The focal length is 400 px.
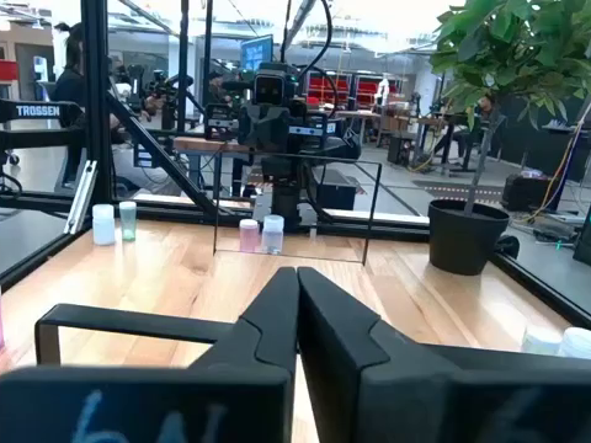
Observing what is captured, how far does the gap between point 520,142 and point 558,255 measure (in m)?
1.08

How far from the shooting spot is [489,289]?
1.987ft

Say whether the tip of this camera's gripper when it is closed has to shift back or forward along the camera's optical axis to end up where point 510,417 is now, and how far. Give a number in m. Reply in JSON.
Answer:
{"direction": "back", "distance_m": 0.073}

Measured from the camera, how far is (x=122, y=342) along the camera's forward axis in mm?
380

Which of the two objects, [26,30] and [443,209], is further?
[26,30]

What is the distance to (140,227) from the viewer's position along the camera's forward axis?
0.70 meters

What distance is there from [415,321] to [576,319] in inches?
8.59

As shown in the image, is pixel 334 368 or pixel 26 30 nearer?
pixel 334 368

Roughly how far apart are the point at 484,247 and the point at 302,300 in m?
0.64

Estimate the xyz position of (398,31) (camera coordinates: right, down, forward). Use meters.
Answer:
(0.918, -1.717, 3.646)

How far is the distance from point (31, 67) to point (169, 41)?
3.843ft

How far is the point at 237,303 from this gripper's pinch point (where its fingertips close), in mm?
388

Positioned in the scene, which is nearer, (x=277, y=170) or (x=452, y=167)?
(x=277, y=170)

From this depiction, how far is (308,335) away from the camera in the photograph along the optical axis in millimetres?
90

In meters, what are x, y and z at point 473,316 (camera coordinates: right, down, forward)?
(0.223, 0.120, 0.522)

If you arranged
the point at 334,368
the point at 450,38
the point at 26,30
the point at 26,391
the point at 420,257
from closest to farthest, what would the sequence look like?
the point at 26,391
the point at 334,368
the point at 450,38
the point at 420,257
the point at 26,30

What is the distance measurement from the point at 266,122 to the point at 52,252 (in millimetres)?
381

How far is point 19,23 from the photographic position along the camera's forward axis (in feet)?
9.69

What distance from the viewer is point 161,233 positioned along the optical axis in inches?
26.85

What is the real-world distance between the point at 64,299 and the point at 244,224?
27.7 centimetres

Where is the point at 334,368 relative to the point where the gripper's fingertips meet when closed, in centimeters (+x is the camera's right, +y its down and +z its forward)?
(0.7, 0.9, -3.6)

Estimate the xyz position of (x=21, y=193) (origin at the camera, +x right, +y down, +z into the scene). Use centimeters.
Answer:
(-58.0, -5.9, 78.1)

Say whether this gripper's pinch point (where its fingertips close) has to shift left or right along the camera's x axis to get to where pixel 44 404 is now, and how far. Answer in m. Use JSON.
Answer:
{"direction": "left", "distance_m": 0.021}

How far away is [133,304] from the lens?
44.9cm

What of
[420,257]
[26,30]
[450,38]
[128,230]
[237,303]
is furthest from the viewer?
[26,30]

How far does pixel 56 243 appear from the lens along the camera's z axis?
598 millimetres

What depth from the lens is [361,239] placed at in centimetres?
76.6
